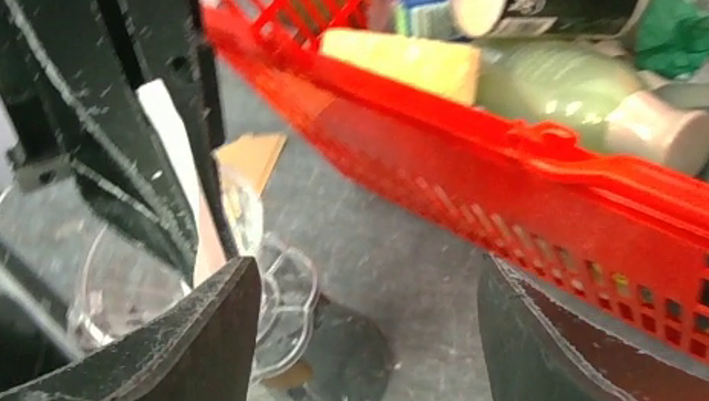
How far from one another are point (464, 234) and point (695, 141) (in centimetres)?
17.1

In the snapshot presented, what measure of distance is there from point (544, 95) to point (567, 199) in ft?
0.552

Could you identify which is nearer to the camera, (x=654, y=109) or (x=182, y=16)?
(x=182, y=16)

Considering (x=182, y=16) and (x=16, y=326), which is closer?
(x=182, y=16)

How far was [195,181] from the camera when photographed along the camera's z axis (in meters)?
0.207

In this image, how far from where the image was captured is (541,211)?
31.3 centimetres

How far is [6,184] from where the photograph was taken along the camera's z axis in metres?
0.819

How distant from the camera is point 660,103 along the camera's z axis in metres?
0.382

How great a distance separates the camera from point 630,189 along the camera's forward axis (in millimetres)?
211

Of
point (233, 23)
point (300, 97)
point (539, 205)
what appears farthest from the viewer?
point (300, 97)

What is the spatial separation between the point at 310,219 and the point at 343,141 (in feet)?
0.477

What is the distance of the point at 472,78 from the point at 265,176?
258 millimetres

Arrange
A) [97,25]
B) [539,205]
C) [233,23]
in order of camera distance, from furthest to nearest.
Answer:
[233,23]
[539,205]
[97,25]

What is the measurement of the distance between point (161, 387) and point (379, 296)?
16.98 inches

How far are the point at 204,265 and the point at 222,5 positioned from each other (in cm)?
29.3

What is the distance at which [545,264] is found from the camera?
40.4 centimetres

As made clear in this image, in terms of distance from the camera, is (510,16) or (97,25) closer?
(97,25)

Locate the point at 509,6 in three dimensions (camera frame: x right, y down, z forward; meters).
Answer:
(0.096, -0.120, 0.405)

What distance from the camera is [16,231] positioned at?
729mm

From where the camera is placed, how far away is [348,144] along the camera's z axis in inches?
17.40

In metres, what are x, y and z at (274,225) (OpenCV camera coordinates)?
(-0.069, 0.022, 0.586)

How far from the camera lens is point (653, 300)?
1.113 ft

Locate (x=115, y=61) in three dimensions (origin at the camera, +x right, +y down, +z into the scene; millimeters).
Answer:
(-70, -41, 196)
